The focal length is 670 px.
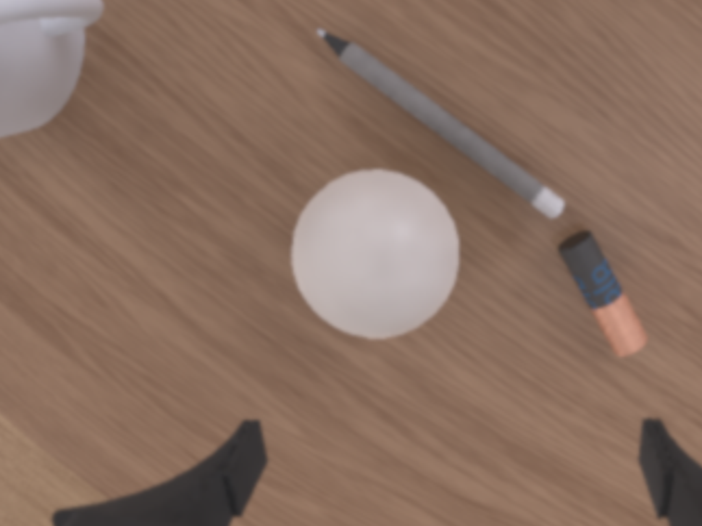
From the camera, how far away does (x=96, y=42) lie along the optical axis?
0.836 feet

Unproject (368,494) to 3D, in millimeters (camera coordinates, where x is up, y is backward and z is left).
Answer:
(-106, -297, -5)

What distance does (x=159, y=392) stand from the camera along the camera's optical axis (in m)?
0.301

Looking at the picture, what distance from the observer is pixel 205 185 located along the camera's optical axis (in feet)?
0.866

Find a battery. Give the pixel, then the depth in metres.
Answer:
(603, 292), 0.232 metres

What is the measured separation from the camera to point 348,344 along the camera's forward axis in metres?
0.274

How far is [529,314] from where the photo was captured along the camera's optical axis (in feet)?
0.836

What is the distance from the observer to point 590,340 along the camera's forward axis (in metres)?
0.254

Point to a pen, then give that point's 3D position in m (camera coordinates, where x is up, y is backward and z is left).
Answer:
(444, 124), at (0.048, -0.230, -0.032)

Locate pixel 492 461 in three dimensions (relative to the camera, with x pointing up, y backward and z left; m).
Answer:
(-0.087, -0.280, -0.059)

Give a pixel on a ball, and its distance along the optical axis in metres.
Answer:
[374,253], 0.200 metres

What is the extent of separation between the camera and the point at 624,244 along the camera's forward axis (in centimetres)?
23.9

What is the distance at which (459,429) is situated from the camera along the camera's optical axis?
277 mm
